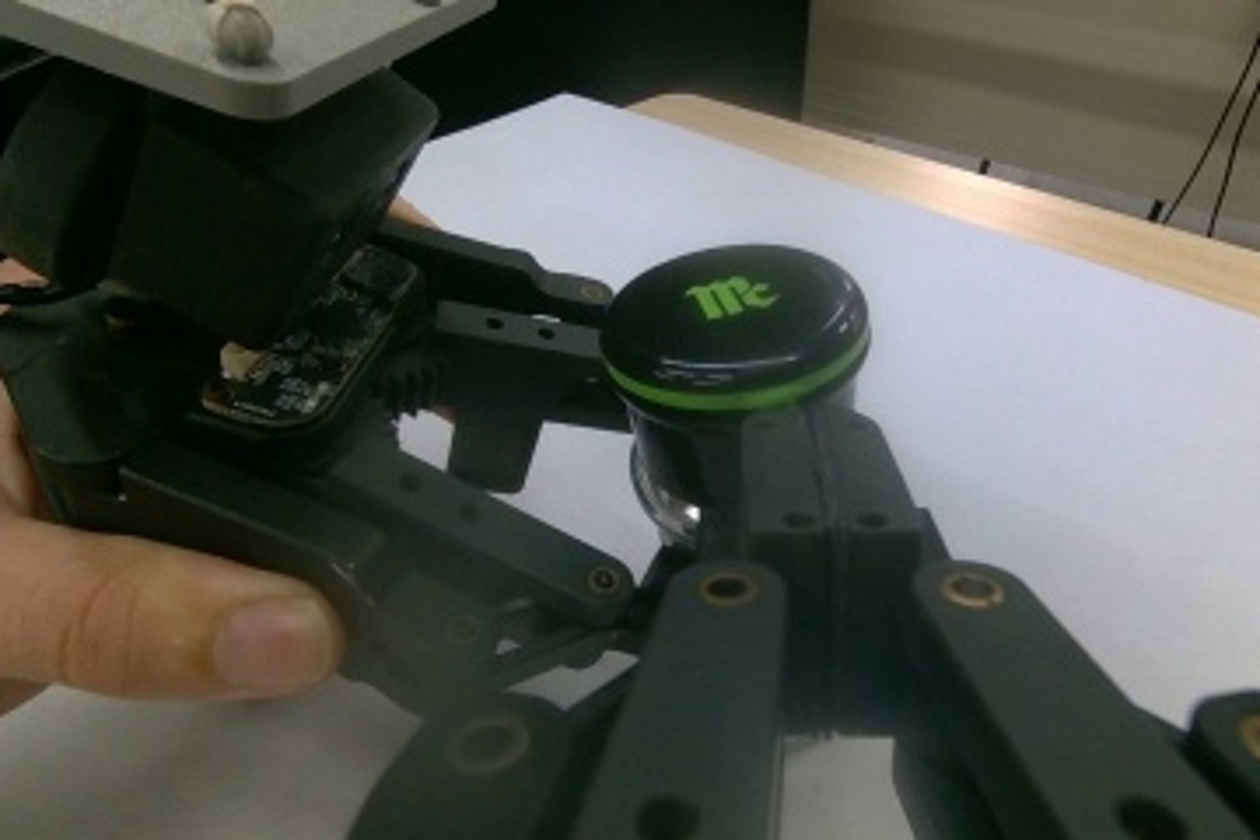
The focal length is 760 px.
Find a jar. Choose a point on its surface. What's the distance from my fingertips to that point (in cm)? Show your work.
Where the fingertips would meet: pixel (797, 463), depth ≈ 11.2 cm
Jar: pixel (736, 323), depth ≈ 11.6 cm
Forward = object depth - fingertip depth = 11.6 - 11.2 = 0.4 cm
Right of the fingertips ≈ -0.9 cm
Down from the fingertips ≈ -2.1 cm
Distance = sqrt(forward^2 + right^2 + down^2) = sqrt(0.4^2 + (-0.9)^2 + (-2.1)^2) = 2.3 cm
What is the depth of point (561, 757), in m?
0.062
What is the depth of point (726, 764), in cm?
5.8
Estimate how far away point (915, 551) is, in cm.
9.1
